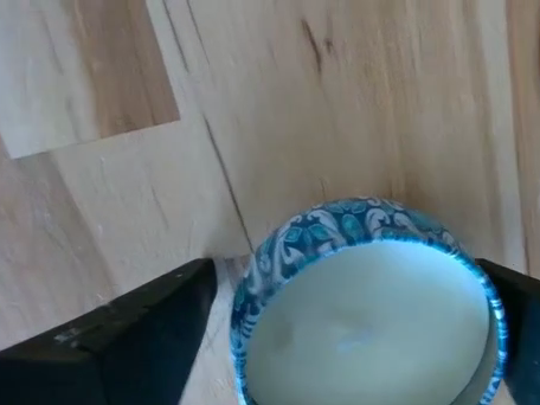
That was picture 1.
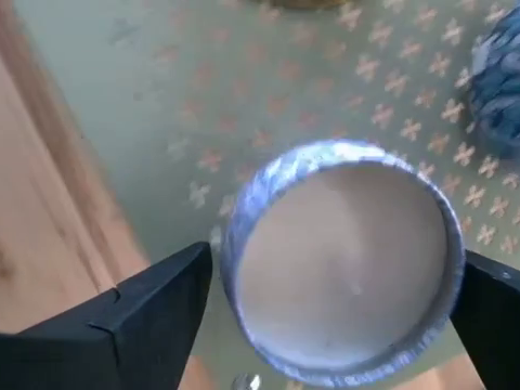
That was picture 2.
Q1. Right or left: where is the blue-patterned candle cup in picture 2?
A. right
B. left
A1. A. right

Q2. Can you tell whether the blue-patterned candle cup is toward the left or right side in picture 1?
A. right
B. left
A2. A. right

